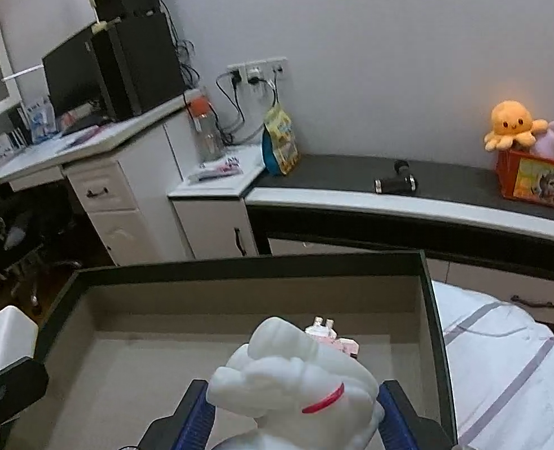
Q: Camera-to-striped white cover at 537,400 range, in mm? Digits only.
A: 150
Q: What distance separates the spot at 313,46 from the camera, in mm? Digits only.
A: 1098
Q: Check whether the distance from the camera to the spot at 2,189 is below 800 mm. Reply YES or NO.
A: NO
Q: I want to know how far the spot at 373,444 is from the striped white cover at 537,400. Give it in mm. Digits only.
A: 112
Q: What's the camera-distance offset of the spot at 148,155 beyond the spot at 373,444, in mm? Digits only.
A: 947
